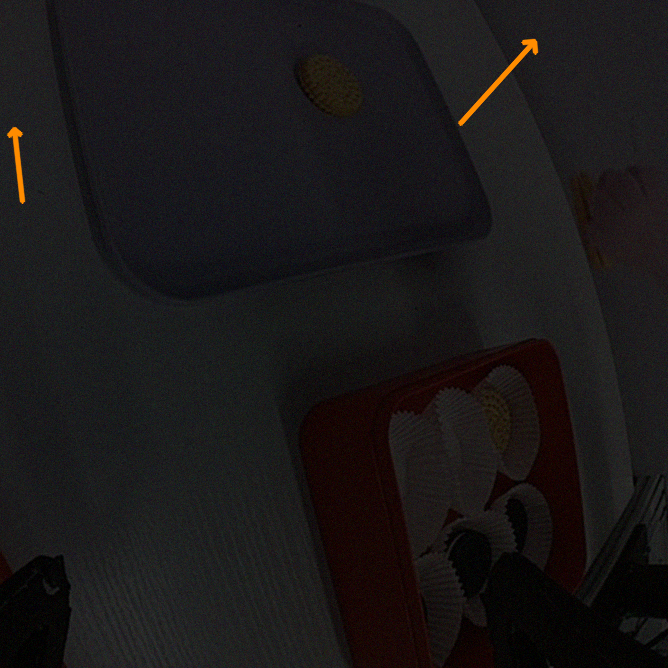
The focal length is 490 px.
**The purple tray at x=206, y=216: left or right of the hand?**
left

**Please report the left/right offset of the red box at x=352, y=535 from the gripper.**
3.5 cm to the right

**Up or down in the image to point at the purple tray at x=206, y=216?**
up

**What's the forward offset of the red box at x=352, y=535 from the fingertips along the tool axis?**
9.6 cm

